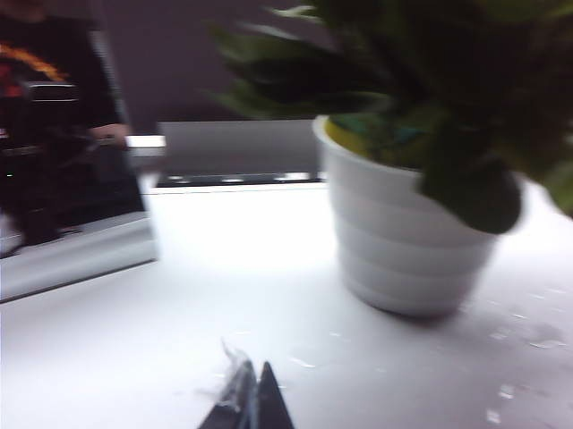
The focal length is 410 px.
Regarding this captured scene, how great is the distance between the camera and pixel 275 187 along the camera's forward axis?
1.623 feet

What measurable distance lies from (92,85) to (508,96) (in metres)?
0.267

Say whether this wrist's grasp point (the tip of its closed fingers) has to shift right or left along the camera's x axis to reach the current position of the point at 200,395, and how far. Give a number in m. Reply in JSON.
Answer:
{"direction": "left", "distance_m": 0.048}

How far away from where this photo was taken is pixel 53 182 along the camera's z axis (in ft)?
0.976

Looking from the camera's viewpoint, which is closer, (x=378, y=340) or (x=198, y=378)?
(x=198, y=378)

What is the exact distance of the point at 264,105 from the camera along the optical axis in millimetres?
166

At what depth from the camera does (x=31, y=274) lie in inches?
12.38

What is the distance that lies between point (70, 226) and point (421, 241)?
0.261 m

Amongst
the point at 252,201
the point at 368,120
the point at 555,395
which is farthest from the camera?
the point at 252,201

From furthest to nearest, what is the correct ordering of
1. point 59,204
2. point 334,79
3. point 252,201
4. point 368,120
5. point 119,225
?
point 252,201 → point 119,225 → point 59,204 → point 368,120 → point 334,79

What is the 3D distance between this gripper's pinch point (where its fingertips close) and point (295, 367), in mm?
182

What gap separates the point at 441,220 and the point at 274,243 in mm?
184

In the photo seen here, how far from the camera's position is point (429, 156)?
16.7 cm

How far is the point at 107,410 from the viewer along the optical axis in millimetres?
238

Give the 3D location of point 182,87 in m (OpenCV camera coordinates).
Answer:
(-0.138, -0.159, 0.503)

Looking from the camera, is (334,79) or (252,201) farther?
(252,201)

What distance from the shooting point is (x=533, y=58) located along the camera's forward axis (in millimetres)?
162

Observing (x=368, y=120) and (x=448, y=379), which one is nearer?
(x=368, y=120)

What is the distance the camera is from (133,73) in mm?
490

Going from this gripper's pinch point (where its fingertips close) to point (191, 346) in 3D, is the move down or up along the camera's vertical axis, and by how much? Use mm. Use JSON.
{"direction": "down", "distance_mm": 52}

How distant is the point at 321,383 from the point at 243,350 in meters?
0.057

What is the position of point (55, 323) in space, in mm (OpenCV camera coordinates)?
(-174, 79, 297)

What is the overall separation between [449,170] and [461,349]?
0.167 m

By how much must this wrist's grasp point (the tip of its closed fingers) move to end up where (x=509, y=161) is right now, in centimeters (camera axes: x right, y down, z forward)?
(8.8, -5.8, 5.4)

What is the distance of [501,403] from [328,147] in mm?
191

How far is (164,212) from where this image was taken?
1.440 feet

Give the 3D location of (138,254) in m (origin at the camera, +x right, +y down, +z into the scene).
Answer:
(-0.135, 0.034, 0.353)
